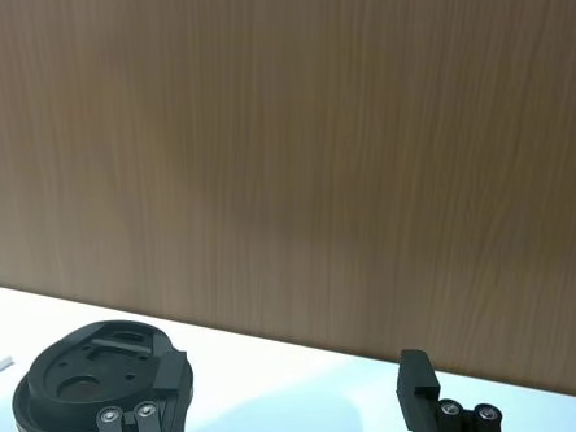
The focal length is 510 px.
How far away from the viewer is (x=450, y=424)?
14.3 centimetres

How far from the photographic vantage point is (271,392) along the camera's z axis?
40.1 cm

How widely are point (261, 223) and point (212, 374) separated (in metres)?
0.136

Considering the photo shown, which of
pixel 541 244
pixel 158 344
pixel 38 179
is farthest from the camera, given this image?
pixel 38 179

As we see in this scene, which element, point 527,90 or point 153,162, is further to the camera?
point 153,162

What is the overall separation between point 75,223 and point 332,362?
11.31 inches

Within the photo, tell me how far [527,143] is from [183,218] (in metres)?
0.286

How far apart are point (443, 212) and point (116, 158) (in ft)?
0.950

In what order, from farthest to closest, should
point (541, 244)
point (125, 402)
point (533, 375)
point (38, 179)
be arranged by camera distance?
point (38, 179) → point (533, 375) → point (541, 244) → point (125, 402)

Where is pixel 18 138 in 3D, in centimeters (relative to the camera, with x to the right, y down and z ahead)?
(-26.4, -7.6, 49.1)

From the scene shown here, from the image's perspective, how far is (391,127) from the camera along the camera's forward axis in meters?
0.390

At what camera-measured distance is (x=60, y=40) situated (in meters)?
0.446

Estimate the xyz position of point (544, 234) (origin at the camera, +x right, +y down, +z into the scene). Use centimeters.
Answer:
(18.7, 1.4, 38.1)

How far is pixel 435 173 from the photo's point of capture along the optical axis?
391 millimetres

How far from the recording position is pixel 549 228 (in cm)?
37.9

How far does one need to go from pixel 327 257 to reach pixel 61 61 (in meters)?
0.292

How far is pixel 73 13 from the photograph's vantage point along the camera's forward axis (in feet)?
1.425

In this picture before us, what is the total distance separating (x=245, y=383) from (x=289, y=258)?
113 millimetres

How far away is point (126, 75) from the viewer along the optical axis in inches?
17.25

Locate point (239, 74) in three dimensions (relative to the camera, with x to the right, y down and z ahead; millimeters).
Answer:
(-39, -111, 410)

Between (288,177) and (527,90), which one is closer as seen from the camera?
(527,90)

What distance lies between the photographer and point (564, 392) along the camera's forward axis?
1.355 feet

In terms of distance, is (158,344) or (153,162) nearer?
(158,344)
